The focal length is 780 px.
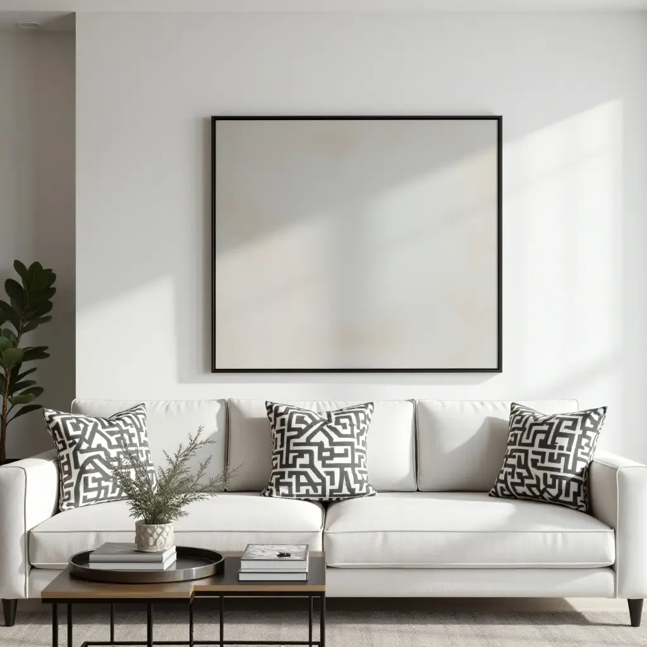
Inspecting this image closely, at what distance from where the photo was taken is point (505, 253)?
13.0 feet

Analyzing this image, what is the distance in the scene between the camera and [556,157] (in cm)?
395

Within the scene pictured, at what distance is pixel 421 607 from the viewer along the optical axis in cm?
323

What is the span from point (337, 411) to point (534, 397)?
107 cm

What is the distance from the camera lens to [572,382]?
3949 mm

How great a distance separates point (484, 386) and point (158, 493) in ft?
6.71

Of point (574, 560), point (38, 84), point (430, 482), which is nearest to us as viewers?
point (574, 560)

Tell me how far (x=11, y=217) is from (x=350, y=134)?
6.27ft

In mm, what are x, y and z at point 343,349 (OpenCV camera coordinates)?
(101, 133, 3926)

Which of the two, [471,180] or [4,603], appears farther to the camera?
[471,180]

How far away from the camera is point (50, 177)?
4242 mm

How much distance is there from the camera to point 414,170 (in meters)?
3.93

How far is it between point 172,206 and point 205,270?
365 millimetres

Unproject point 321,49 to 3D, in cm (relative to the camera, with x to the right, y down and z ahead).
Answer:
(-1, -140, 396)

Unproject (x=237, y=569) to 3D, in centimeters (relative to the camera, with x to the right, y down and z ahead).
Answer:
(-27, 76, 240)

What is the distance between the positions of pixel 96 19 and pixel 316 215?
1510 mm

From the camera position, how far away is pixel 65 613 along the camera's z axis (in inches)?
120

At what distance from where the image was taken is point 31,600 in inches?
130

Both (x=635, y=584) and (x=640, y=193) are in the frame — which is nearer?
(x=635, y=584)

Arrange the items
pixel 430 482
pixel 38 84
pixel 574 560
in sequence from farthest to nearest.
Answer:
pixel 38 84
pixel 430 482
pixel 574 560

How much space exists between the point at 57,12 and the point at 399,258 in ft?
7.03

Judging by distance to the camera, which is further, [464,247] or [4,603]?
[464,247]

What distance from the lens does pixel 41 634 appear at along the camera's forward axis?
292cm
